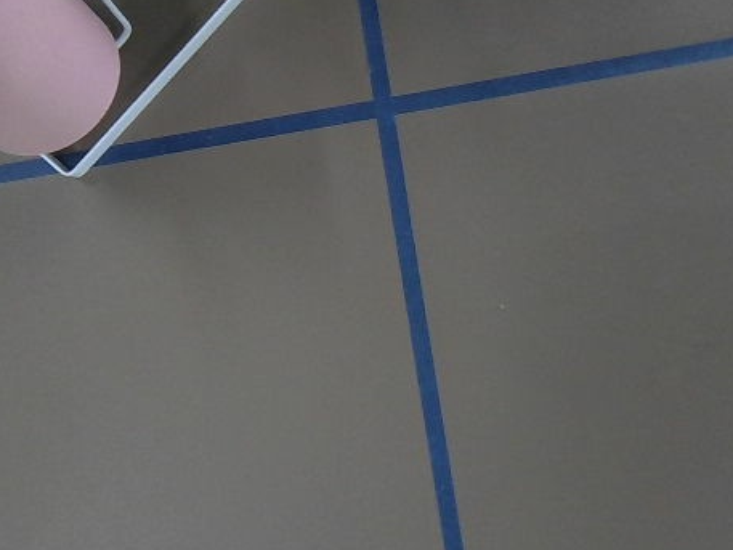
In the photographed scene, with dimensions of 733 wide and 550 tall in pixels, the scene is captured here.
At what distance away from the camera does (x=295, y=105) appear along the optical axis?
0.40 meters

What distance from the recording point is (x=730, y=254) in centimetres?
40.5

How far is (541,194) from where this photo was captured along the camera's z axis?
403 mm

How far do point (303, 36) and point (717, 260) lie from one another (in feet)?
0.82

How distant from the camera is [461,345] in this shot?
40.7cm

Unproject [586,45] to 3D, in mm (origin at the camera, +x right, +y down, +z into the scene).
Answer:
(117, -123, 399)

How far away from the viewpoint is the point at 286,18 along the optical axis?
39.8 cm

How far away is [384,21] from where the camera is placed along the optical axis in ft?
1.31

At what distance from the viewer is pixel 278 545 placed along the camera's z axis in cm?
41.2

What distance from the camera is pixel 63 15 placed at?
0.30 metres

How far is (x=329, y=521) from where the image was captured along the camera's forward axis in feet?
1.35

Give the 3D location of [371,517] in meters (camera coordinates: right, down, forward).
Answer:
(0.002, 0.131, 0.411)

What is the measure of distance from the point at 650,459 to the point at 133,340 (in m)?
0.28

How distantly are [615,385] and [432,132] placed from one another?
16.7 centimetres

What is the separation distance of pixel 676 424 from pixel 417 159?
0.646 feet

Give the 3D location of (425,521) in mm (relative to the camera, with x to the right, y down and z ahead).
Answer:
(32, 133, 412)

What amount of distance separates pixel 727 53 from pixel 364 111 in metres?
0.19

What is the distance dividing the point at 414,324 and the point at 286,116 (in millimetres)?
133
